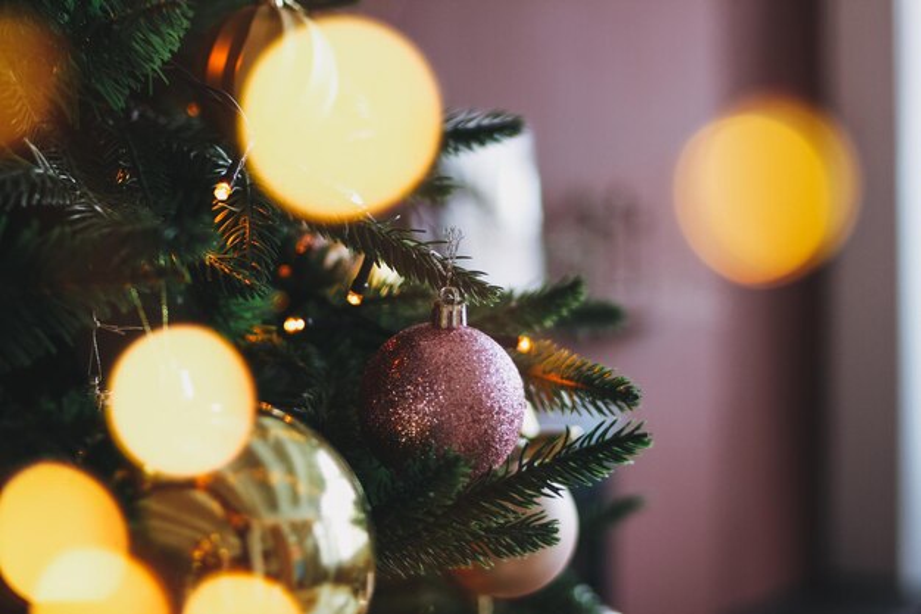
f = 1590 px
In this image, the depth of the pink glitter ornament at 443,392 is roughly 578 mm.
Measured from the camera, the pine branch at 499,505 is 580 mm away.
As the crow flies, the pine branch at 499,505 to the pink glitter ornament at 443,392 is 46 mm.
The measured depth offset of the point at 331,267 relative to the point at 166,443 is 228 mm.
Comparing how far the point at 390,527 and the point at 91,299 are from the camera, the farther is the point at 390,527.
